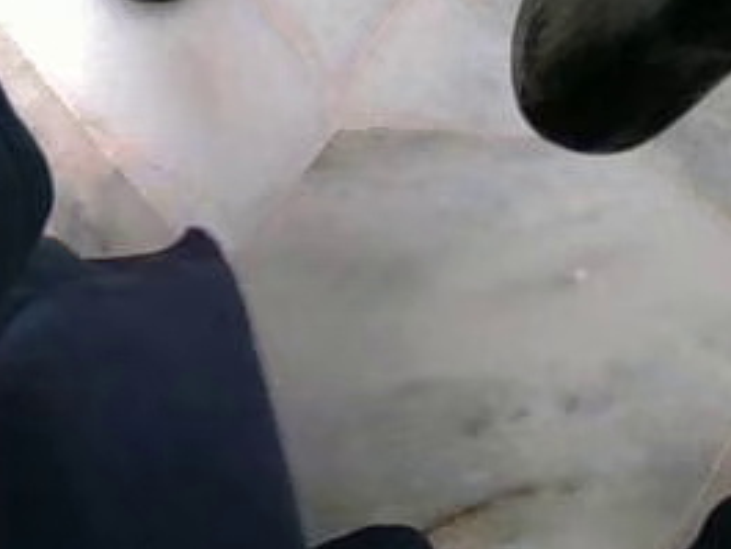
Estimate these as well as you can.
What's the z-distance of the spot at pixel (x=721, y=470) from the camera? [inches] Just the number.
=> 26.2
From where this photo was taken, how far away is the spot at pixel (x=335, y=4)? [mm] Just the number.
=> 585
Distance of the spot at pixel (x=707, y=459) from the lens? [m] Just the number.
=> 0.662
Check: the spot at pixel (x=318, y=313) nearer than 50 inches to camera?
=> yes
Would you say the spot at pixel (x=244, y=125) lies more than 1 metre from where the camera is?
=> no
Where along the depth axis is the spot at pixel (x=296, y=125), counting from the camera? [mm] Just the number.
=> 586
